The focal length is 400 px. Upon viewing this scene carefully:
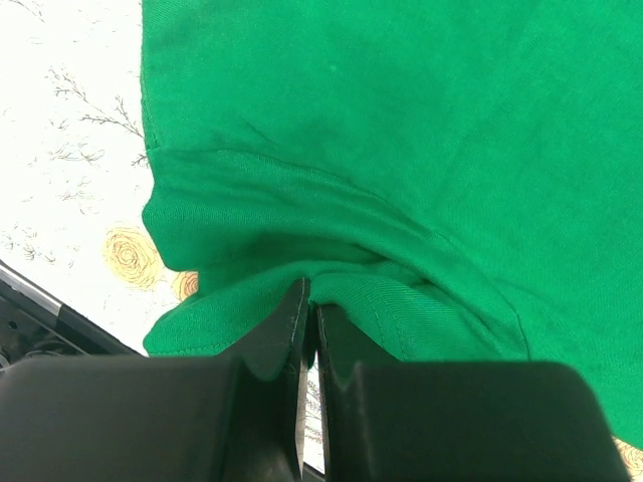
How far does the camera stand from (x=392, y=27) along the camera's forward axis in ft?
0.44

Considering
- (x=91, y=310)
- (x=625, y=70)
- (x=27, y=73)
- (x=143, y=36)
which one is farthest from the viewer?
(x=91, y=310)

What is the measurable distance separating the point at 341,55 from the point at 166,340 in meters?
0.13

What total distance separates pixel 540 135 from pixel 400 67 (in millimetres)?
54

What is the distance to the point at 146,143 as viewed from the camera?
172mm

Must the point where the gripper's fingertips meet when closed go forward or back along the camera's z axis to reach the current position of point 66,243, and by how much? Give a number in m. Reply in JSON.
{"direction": "forward", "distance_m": 0.062}

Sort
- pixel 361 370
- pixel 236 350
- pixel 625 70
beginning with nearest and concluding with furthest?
pixel 361 370
pixel 236 350
pixel 625 70

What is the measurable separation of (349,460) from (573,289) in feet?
0.48

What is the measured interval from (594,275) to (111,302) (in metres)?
0.23

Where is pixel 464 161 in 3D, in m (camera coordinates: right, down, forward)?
(0.055, -0.031, 0.144)

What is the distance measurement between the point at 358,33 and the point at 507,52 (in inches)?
2.01

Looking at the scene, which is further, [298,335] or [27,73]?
[27,73]

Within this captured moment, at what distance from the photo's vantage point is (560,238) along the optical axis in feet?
0.48

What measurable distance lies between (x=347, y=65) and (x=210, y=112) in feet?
0.18

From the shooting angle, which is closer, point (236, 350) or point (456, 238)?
point (236, 350)

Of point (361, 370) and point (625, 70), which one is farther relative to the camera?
point (625, 70)

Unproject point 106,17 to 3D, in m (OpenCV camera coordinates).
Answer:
(-0.087, -0.095, 0.163)

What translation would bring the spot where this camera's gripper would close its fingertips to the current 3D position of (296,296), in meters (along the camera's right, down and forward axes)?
(-0.004, -0.002, -0.024)

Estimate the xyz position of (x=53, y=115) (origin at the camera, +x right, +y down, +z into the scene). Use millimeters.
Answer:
(-124, -61, 185)

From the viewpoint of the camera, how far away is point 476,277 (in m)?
0.16

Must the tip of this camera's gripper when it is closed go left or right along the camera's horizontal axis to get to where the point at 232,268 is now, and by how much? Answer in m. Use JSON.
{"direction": "left", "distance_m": 0.034}

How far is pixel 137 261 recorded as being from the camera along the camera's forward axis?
203mm

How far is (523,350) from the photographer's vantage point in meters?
0.16

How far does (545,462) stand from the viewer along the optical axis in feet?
0.09

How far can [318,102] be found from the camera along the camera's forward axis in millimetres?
147

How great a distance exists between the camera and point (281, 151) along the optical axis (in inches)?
6.08

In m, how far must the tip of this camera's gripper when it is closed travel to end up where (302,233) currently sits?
0.03
